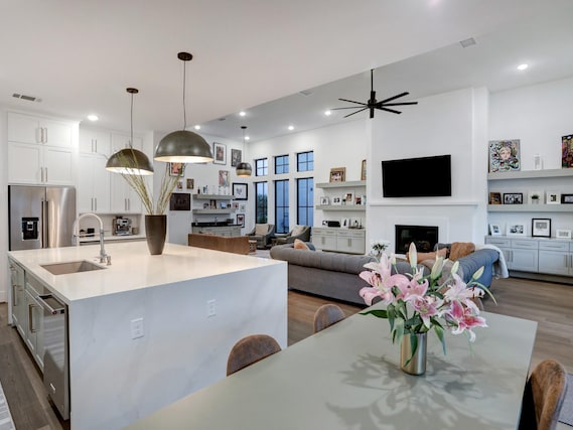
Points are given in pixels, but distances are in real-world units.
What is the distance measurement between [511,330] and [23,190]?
6021 millimetres

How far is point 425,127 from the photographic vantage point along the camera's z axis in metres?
6.68

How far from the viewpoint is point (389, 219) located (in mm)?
7217

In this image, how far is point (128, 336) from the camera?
1.87 meters

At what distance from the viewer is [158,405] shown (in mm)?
1990

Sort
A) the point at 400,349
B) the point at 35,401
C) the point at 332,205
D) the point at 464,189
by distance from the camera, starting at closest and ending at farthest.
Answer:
the point at 400,349, the point at 35,401, the point at 464,189, the point at 332,205

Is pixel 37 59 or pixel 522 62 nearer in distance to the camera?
pixel 37 59

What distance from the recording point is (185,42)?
2.88 m

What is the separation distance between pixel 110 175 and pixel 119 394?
5.20 m

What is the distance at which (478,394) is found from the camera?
3.43 feet

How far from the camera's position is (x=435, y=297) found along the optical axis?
1069 millimetres

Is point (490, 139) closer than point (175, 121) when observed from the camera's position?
No

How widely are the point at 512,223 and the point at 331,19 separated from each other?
236 inches

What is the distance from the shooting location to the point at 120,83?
3.76 metres

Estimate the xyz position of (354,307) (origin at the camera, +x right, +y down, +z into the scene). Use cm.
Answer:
(94, 127, 441)

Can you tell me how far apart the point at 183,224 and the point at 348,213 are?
4.39m

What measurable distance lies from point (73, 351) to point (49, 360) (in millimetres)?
573

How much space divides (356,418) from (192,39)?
3.08 metres

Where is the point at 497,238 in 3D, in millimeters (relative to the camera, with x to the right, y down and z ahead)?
(4067, 446, 6289)

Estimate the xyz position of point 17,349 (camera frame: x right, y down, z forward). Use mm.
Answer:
(-2643, 1325, 3010)

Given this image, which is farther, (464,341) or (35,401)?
(35,401)

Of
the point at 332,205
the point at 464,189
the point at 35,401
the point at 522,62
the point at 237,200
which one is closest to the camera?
the point at 35,401

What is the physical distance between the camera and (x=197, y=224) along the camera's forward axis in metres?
8.94
